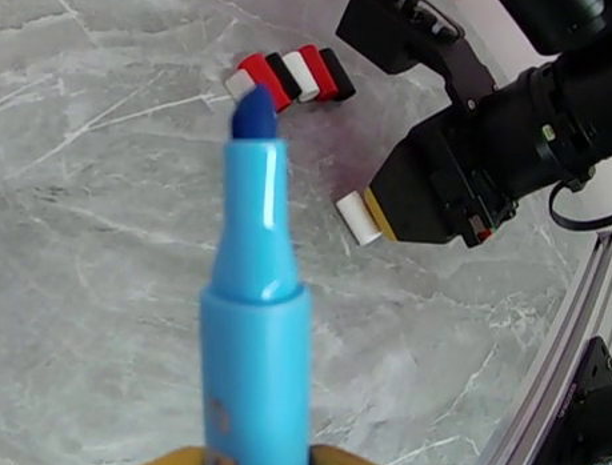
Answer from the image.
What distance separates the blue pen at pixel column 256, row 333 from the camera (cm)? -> about 7 cm
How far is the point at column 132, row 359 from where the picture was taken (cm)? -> about 24 cm
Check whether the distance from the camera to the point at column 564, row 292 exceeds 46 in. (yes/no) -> no
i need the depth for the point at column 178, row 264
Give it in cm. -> about 27 cm
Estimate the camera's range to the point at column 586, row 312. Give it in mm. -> about 500 mm
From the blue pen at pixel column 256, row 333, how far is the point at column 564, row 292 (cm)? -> about 49 cm
